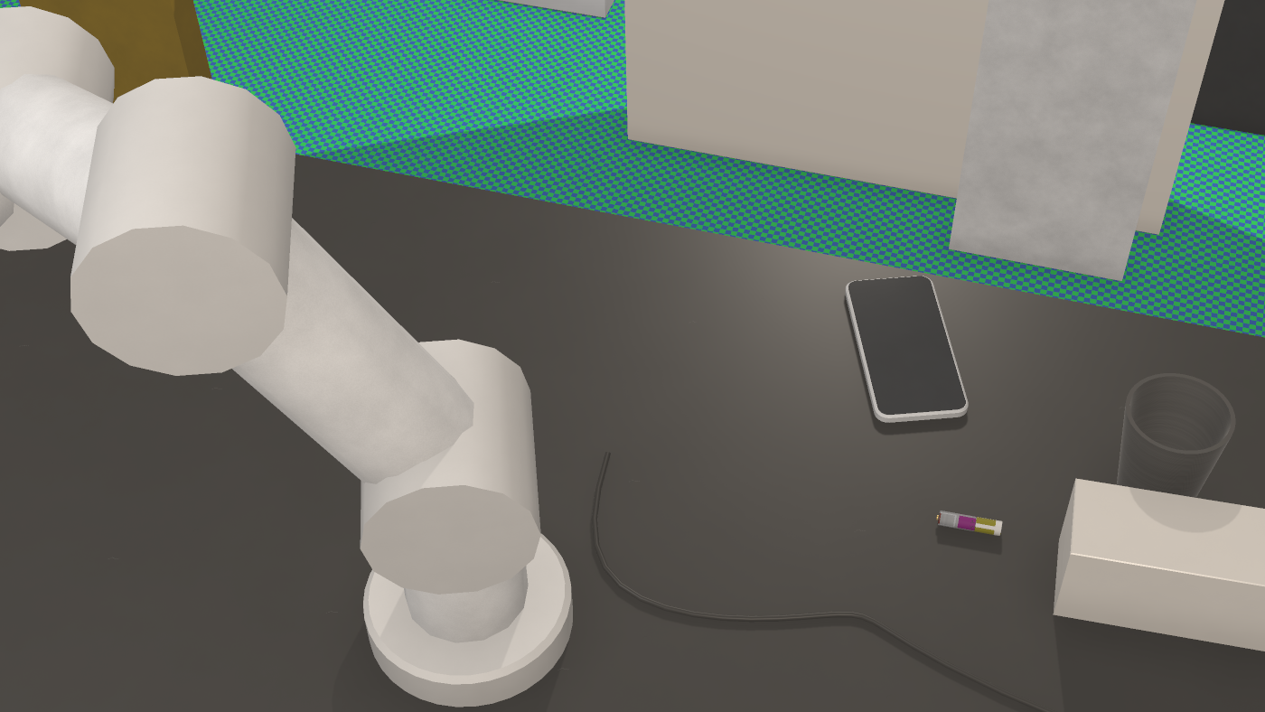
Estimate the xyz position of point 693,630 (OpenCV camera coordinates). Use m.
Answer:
(0.041, 0.185, 1.176)

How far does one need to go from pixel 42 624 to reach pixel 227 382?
23.8cm

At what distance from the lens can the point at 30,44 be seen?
1.08m

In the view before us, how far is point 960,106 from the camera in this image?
260.0 centimetres

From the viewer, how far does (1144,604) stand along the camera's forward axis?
3.769 feet

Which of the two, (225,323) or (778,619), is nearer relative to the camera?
(225,323)

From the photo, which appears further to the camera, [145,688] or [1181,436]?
[1181,436]

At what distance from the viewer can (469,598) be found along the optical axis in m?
1.10

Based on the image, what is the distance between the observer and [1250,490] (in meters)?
1.25

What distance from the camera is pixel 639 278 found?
55.35 inches

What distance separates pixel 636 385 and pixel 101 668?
0.43 meters

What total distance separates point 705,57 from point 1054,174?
559mm

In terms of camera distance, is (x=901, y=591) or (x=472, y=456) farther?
(x=901, y=591)

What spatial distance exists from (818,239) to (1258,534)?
1.57 m

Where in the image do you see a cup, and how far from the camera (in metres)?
(1175,426), 1.224 metres

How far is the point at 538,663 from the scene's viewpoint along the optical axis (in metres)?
1.13

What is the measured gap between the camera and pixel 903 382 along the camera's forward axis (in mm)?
1314

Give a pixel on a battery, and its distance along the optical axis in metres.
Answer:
(969, 522), 1.222 metres

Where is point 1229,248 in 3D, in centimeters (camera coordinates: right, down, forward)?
(90.5, -16.4, 264.8)
